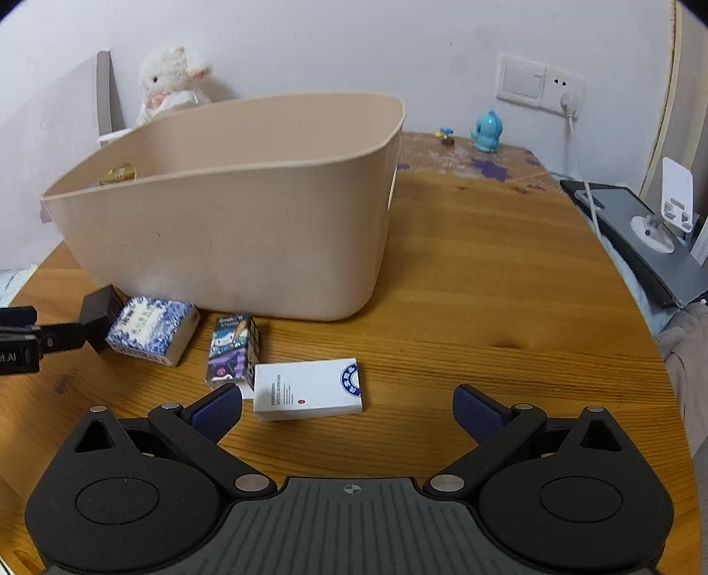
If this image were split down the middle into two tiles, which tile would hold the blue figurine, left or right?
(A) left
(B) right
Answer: B
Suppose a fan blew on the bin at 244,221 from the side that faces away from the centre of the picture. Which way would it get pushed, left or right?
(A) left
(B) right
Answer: B
